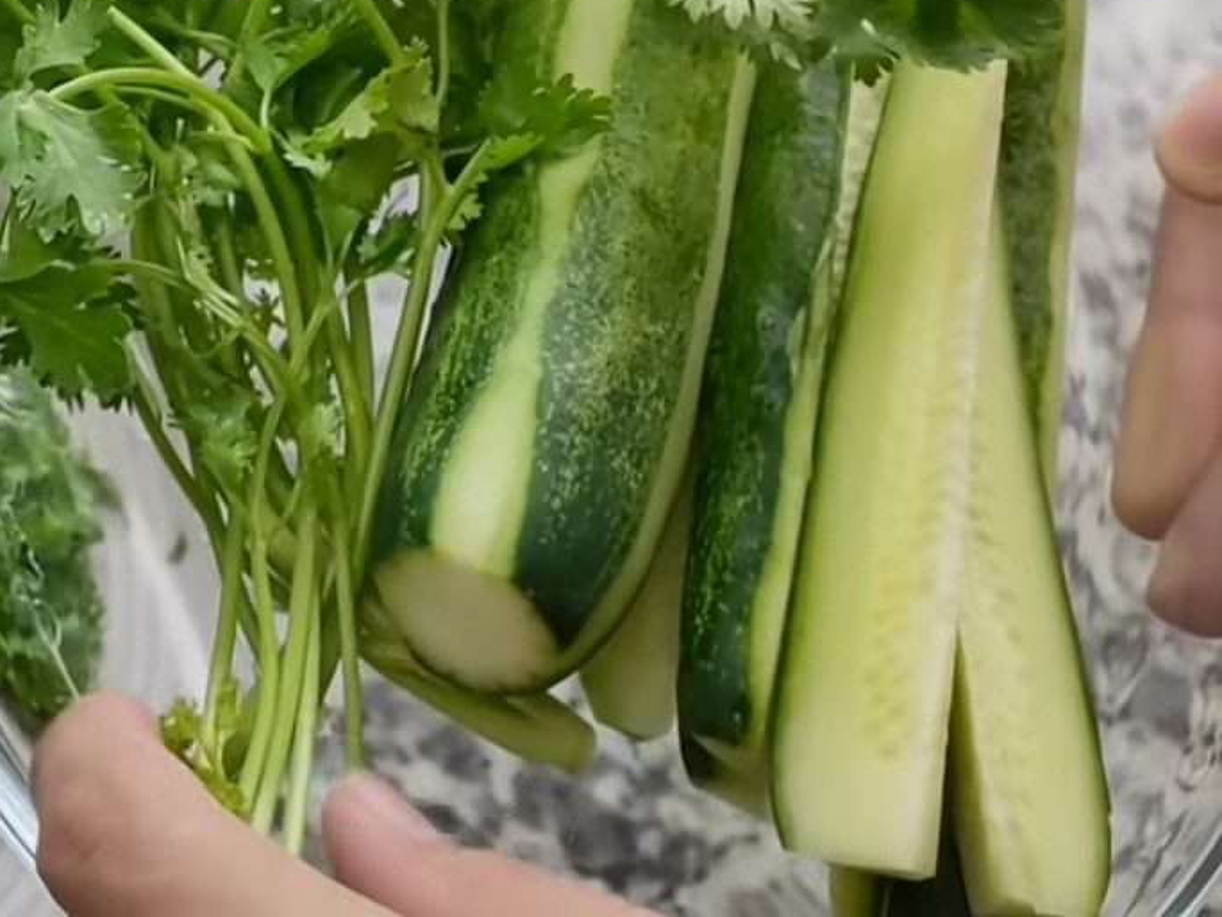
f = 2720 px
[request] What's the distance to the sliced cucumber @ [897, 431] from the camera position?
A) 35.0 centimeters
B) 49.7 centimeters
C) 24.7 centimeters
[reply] A
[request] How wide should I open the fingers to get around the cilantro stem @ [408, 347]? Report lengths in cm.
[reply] 0.3 centimeters
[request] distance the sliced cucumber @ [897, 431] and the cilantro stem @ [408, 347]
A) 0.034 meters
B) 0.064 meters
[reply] B
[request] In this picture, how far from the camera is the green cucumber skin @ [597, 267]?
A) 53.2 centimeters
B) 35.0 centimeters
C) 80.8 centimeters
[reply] B
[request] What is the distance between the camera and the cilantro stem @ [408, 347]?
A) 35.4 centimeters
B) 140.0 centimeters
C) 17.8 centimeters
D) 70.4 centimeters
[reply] A
